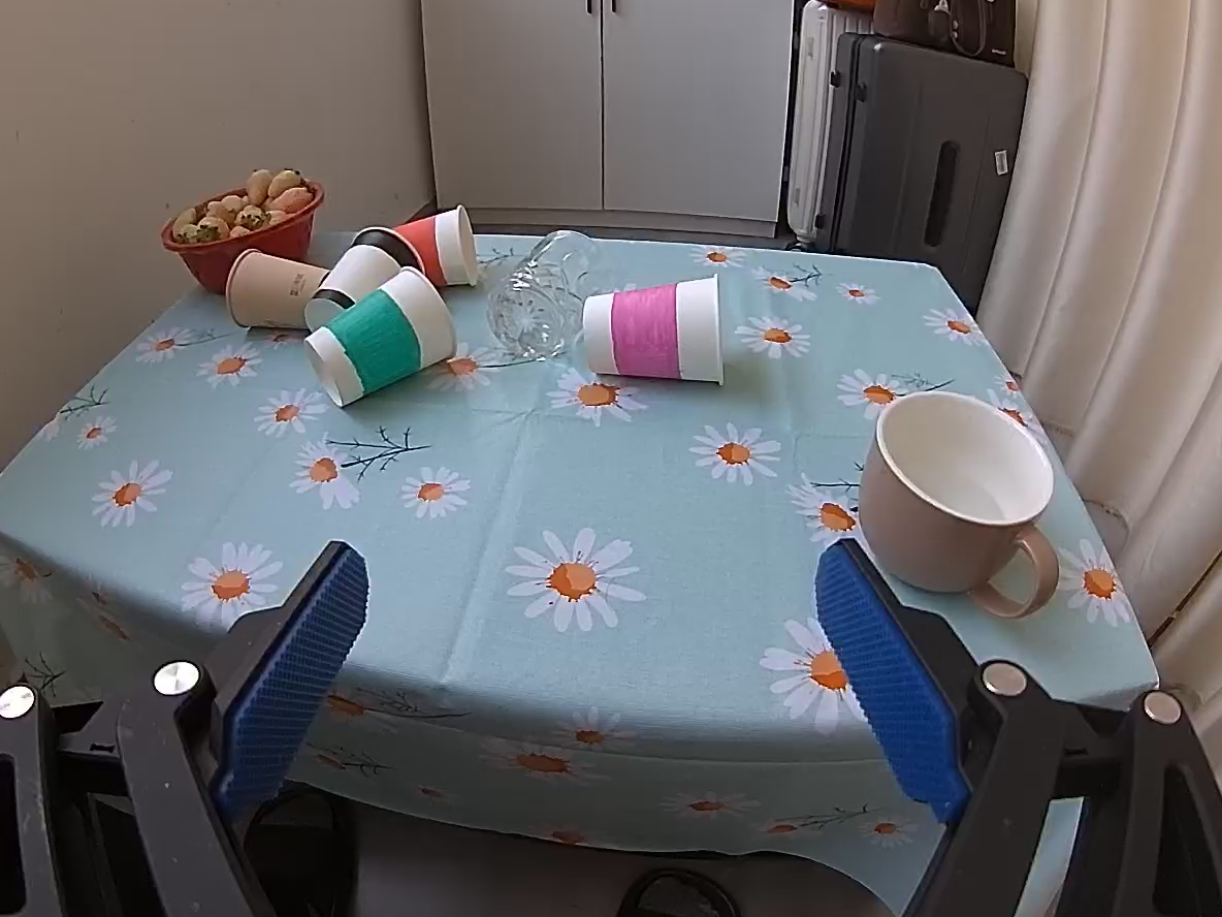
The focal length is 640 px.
Input: I need the length of the green-banded paper cup at (396, 328).
Output: 10.0 cm
Input: Please compare the green-banded paper cup at (396, 328) and the beige mug at (958, 482) and say which is nearer to the camera.
Output: The beige mug
Input: Would you mind estimating how wide the green-banded paper cup at (396, 328) is?
Output: 6.1 cm
Input: How far off is the beige mug at (958, 482) from the green-banded paper cup at (396, 328)?
Output: 36.4 cm
